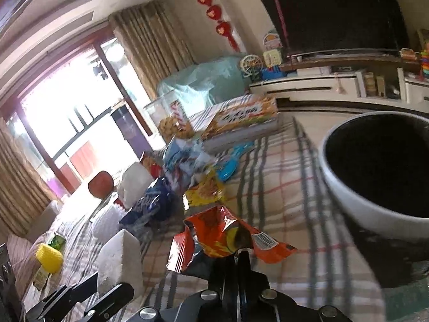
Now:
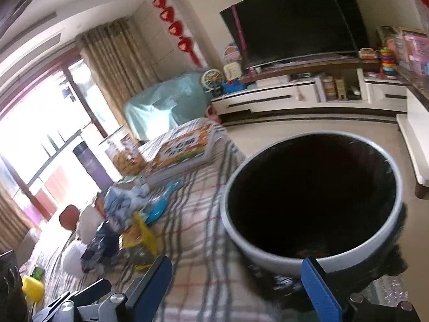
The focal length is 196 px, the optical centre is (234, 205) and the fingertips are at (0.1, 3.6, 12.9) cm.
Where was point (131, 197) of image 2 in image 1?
[198, 151]
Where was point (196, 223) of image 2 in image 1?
[287, 183]
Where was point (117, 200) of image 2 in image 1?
[180, 153]
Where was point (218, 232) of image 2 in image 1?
[321, 192]
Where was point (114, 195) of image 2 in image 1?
[176, 147]
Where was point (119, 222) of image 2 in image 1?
[179, 179]
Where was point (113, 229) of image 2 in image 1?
[170, 187]
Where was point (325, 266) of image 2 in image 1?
out of view
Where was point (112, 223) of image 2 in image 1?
[171, 180]
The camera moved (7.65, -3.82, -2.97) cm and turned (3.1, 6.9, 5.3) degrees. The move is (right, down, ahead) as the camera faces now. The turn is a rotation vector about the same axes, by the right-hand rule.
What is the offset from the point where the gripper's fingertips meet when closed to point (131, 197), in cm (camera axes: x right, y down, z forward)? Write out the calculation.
Match in image 1: (198, 151)
Lens distortion: too large to triangulate
Estimated depth ~ 27.9 cm
Right of the camera ~ -16.1 cm
Down from the camera ~ -1.2 cm
Offset = (right, down, depth) - fingertips = (-16.1, -1.2, 27.9) - (0.1, 3.6, 12.9) = (-16.2, -4.8, 15.0) cm
Between the fingers? no
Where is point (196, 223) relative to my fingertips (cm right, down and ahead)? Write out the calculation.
Match in image 1: (287, 183)
Lens distortion: small
Without the rotation = (287, 183) rotated by (-3.1, -6.9, -5.3) degrees = (260, 190)
Shift in x = 260 - 196 = 64 px
Pixels from centre = 260 - 234 = 26 px
Depth = (focal length * move right - pixels from centre * move ahead) / shift = (196 * 7.65 - 26 * (-2.97)) / 64 = (1499.4 - (-77.22)) / 64 = 1576.62 / 64 = 24.6 cm
Right of the camera = (x - centre x) * depth / focal length = (196 - 234) * 24.6 / 196 = -4.8 cm
Down from the camera = (y - centre y) * depth / focal length = (223 - 205) * 24.6 / 196 = 2.3 cm
Offset = (right, down, depth) - fingertips = (-4.8, 2.3, 24.6) - (0.1, 3.6, 12.9) = (-4.9, -1.3, 11.7) cm
Between the fingers? no
